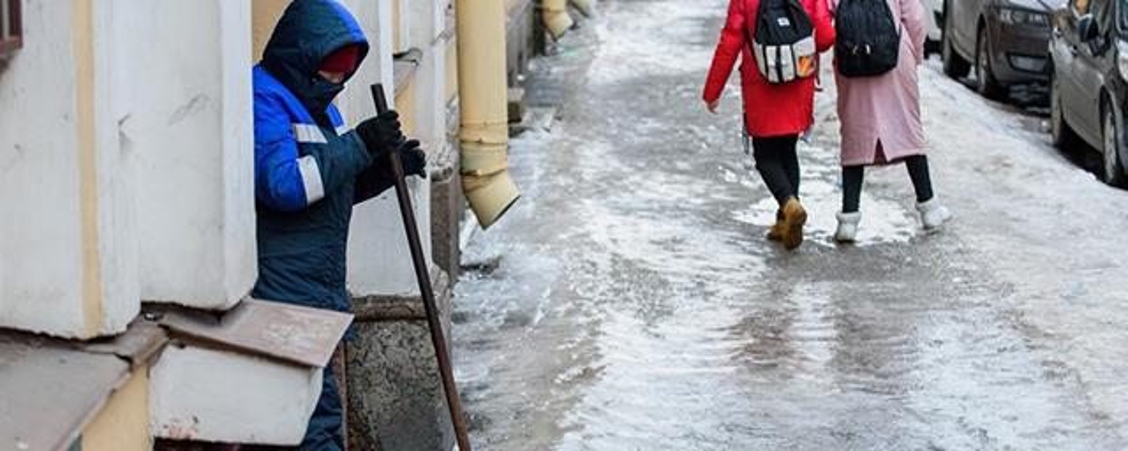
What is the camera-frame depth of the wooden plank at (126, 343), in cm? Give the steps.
Opposite edges: (81, 348), (168, 336)
True size across the view ≈ 17.3 cm
Size in pixels = √((168 - 81)² + (348 - 336)²) = 88 px
Focal length ≈ 2260 px
Distance = focal length × true size / size in pixels = 2260 × 17.3 / 88 = 444.3 cm
